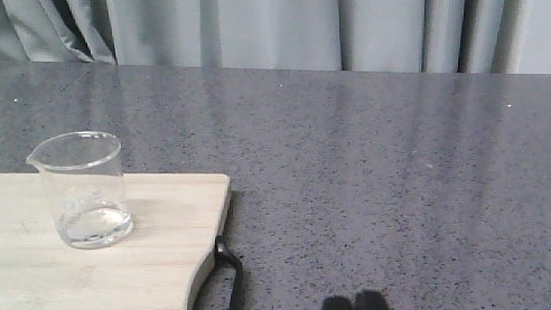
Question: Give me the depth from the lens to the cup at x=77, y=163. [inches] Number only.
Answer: 13.2

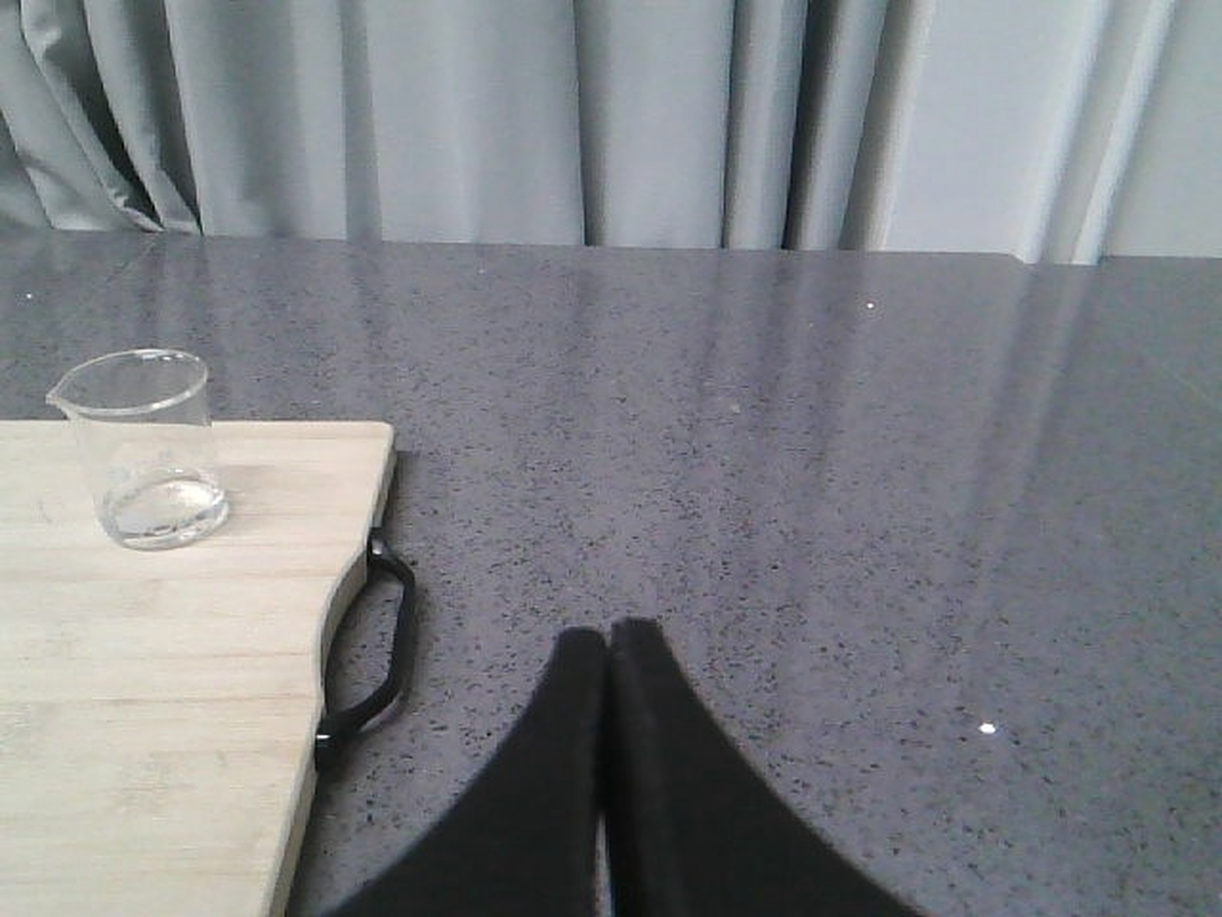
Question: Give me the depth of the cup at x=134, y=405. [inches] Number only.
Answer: 13.2

